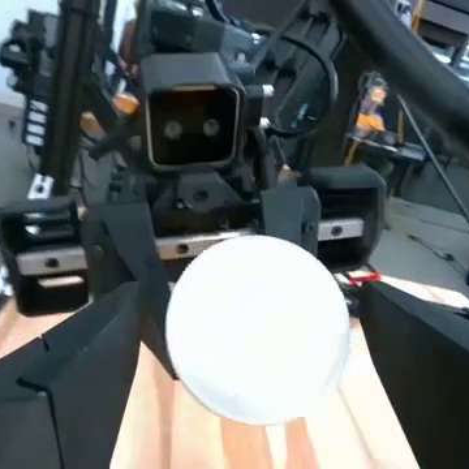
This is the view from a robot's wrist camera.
Q: is the white cap near 255,325 thinner than 0.09 meters across
Yes or no?
A: Yes.
Q: What is the distance between the camera and the white cap near 255,325? (Unit: m)
A: 0.098
